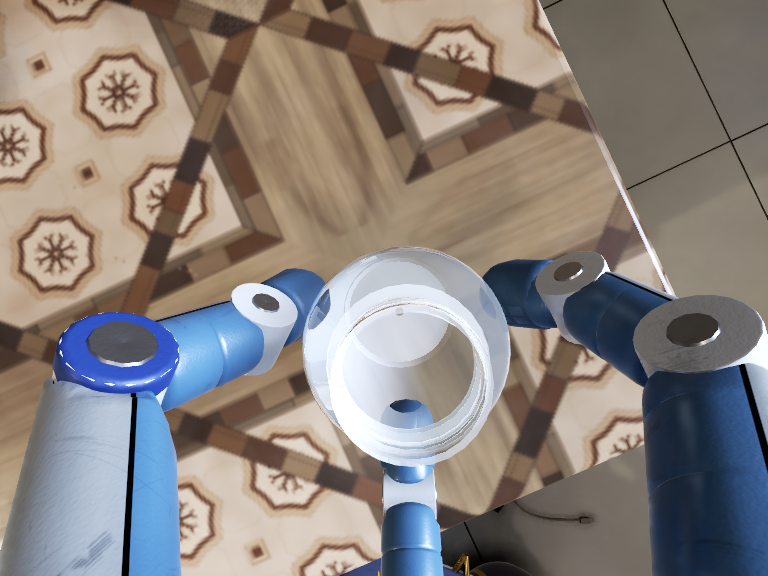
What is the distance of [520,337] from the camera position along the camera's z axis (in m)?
0.233

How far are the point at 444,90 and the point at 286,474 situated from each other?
0.743ft

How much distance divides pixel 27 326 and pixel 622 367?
0.295 m

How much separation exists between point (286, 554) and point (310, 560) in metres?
0.014

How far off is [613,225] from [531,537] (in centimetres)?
86.0

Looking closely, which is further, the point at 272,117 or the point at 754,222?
the point at 754,222

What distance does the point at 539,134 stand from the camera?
0.763 ft

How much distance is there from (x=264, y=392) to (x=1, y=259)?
16.7cm

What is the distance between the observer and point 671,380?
6.5cm

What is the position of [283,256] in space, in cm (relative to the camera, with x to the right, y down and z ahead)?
(-5.5, -1.7, 23.8)

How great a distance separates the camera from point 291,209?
238mm

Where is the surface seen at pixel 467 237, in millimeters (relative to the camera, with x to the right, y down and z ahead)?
(45, -27, 234)

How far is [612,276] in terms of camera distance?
0.303 ft

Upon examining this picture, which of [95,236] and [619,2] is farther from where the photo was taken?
[619,2]

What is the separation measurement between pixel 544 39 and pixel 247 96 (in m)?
0.163

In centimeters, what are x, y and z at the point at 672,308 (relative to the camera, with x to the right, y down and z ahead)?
(5.0, 0.4, 7.5)

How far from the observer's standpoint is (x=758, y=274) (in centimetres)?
85.8

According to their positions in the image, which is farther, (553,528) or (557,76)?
(553,528)

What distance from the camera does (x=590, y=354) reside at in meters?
0.232

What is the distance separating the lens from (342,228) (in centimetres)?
23.7

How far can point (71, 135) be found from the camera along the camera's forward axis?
0.243 m
